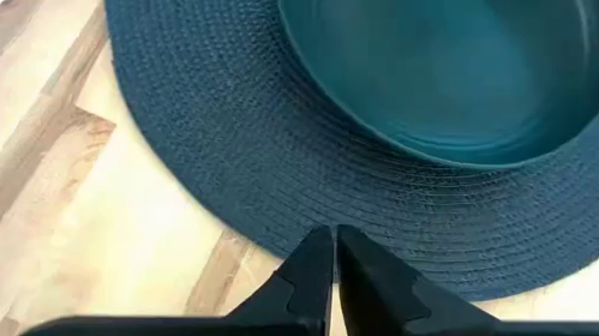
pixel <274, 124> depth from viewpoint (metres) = 0.210
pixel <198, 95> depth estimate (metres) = 0.208
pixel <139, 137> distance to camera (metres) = 0.198
